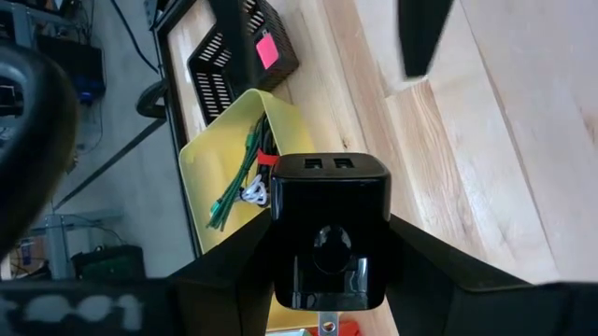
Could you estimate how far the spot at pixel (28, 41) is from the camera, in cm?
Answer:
264.6
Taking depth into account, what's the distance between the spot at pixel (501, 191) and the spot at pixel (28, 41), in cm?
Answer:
370.2
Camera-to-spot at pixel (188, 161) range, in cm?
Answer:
43.9
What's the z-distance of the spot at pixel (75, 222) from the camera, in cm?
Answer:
264.2
